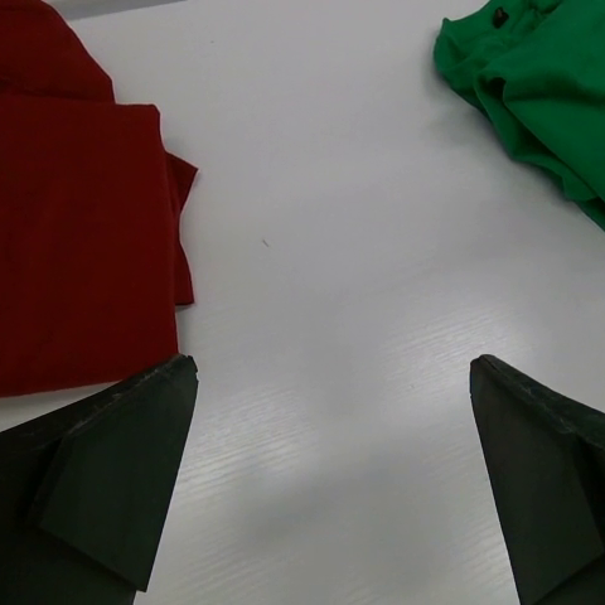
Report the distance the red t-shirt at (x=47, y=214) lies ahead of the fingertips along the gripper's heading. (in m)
0.145 metres
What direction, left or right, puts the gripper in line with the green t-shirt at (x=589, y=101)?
right
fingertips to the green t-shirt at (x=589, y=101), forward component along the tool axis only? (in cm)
29.0 centimetres
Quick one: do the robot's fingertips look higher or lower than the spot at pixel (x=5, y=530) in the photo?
higher
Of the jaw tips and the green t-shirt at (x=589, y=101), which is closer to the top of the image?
the green t-shirt at (x=589, y=101)
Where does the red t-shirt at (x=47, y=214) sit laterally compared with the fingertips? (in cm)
17.4 centimetres left
